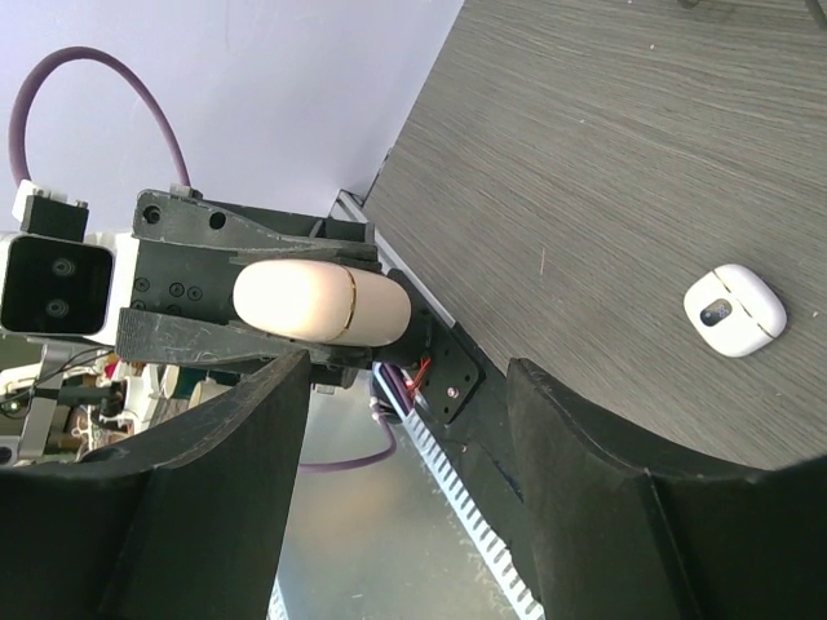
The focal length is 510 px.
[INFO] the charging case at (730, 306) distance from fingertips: 23.7 centimeters.
